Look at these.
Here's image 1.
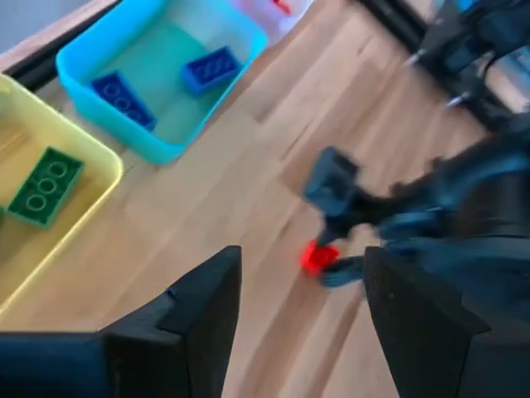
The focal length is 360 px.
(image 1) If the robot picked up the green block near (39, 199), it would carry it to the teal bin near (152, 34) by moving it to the right in the frame.
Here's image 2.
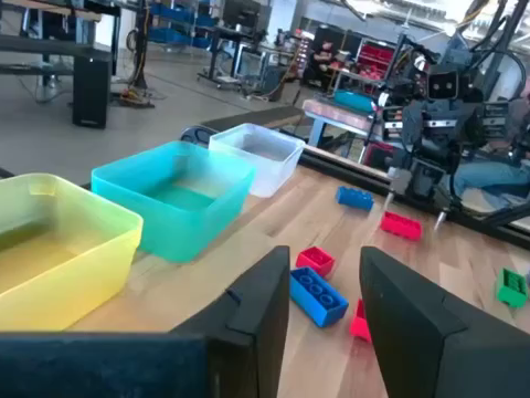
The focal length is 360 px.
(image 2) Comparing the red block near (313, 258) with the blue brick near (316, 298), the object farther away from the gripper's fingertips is the red block.
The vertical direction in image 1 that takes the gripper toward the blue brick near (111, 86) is up.
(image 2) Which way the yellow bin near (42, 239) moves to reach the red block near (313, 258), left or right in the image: right.
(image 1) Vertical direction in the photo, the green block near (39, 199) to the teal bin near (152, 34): up.
